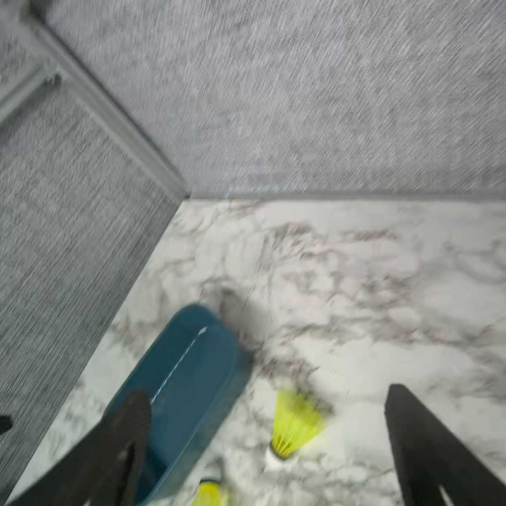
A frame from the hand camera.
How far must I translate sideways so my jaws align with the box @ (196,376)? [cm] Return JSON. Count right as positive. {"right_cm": -12}
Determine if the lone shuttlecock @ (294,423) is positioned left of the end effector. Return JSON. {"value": false}
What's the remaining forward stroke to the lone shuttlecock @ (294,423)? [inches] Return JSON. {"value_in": 6}
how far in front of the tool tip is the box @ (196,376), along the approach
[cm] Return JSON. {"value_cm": 27}
